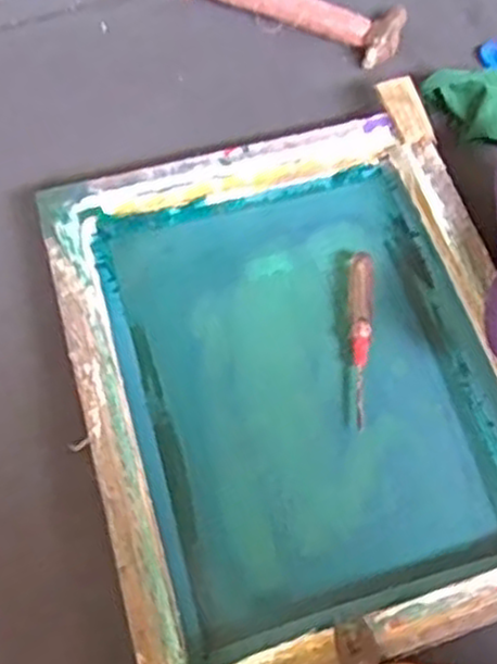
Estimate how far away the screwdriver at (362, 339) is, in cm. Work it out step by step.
Opposite edges: (361, 252), (359, 428)
Physical size parallel to the image plane ~ 15.1 cm
Apparent size = sqrt((361 - 359)**2 + (428 - 252)**2) = 176 px
Focal length ~ 800 px
Distance from the camera = focal length * physical size / apparent size = 800 * 15.1 / 176 = 68.6 cm
